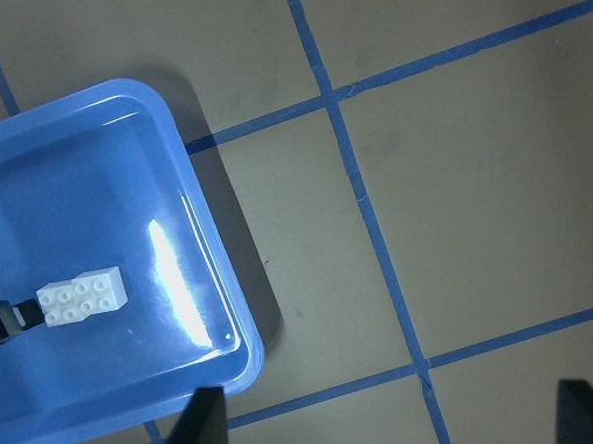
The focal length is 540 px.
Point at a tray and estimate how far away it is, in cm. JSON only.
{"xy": [88, 212], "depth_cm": 45.2}
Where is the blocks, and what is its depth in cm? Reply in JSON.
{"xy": [83, 298], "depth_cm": 44.5}
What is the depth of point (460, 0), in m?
0.413
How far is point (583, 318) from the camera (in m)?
0.456
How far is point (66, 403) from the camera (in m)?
0.485
